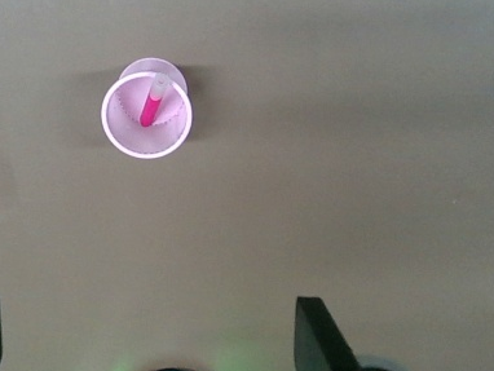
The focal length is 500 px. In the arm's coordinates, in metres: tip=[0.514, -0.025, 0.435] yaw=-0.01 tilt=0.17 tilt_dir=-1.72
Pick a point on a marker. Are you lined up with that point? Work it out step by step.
Marker: pixel (149, 100)
Spot straight below the gripper: (179, 97)
Error right in the picture ≈ -0.030 m
Error up in the picture ≈ 0.006 m
Picture right, in the arm's axes = (cos(yaw), sin(yaw)) = (cos(-0.01), sin(-0.01)) = (1.000, -0.010)
Picture up, in the arm's axes = (-sin(yaw), cos(yaw)) = (0.010, 1.000)
Move = error right × picture right + error up × picture up = -0.030 × (1.000, -0.010) + 0.006 × (0.010, 1.000) = (-0.030, 0.006) m
Target = tip + move = (0.514, -0.025) + (-0.030, 0.006) = (0.484, -0.019) m
Length of the move = √((-0.030)² + 0.006²) = 0.031 m
Lined up (within 0.02 m)? 0.031 ≥ 0.02, so no
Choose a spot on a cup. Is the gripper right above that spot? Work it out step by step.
Cup: pixel (146, 128)
Spot straight below the gripper: (179, 97)
Error right in the picture ≈ -0.039 m
Error up in the picture ≈ -0.036 m
Picture right, in the arm's axes = (cos(yaw), sin(yaw)) = (cos(-0.01), sin(-0.01)) = (1.000, -0.010)
Picture up, in the arm's axes = (-sin(yaw), cos(yaw)) = (0.010, 1.000)
Move = error right × picture right + error up × picture up = -0.039 × (1.000, -0.010) + (-0.036) × (0.010, 1.000) = (-0.039, -0.036) m
Target = tip + move = (0.514, -0.025) + (-0.039, -0.036) = (0.475, -0.061) m
Length of the move = √((-0.039)² + (-0.036)²) = 0.053 m
Lined up (within 0.02 m)? 0.053 ≥ 0.02, so no
